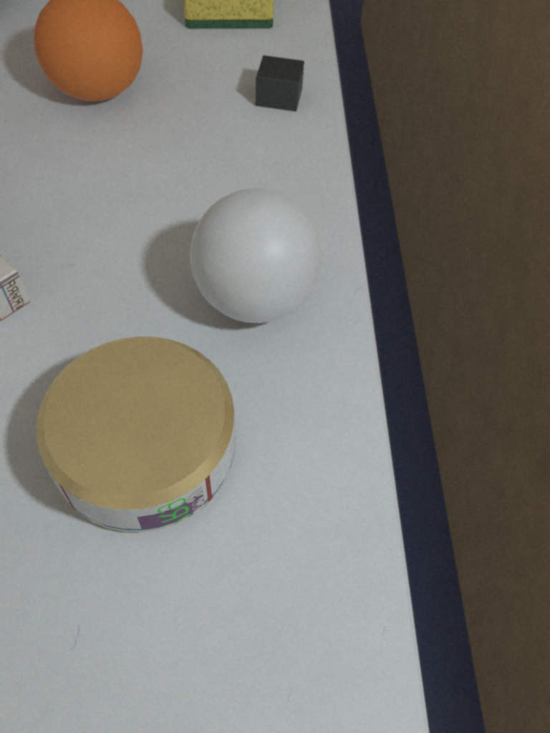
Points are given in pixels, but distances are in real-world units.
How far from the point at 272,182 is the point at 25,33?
0.23 meters

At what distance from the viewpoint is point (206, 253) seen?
325mm

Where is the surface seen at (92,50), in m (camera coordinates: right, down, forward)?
(-0.110, -0.190, 0.417)

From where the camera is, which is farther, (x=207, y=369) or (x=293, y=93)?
(x=293, y=93)

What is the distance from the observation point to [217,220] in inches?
12.79

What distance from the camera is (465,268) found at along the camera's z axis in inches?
42.04

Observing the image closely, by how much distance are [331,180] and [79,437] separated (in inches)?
9.16

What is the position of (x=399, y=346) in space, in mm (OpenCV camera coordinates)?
(246, -39, 1368)

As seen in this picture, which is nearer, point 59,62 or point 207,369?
point 207,369

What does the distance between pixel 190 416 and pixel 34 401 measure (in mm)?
91

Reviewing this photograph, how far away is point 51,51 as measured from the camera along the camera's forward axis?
0.42 meters

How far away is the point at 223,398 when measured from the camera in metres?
0.30

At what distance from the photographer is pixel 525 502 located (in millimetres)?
851

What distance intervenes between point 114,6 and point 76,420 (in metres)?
0.28

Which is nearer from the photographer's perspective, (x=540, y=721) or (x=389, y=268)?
(x=540, y=721)

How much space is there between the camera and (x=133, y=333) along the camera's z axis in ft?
1.19

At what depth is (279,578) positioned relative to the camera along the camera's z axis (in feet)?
0.97
